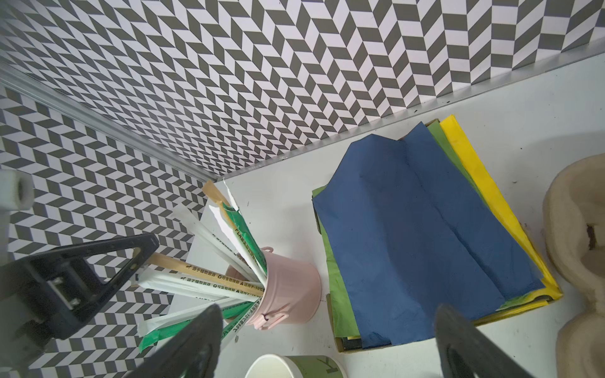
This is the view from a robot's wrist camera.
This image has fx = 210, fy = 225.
The green paper cup seen at column 272, row 365: how far in front of the fingers, along the direction the hand points? Answer: 6.5 centimetres
how much to nudge the hand left or right for the green paper cup seen at column 272, row 365 Answer: Left 4.9 centimetres
From the gripper's perspective, how far above or below its aim is the green paper cup seen at column 272, row 365? Answer: Down 16.7 centimetres
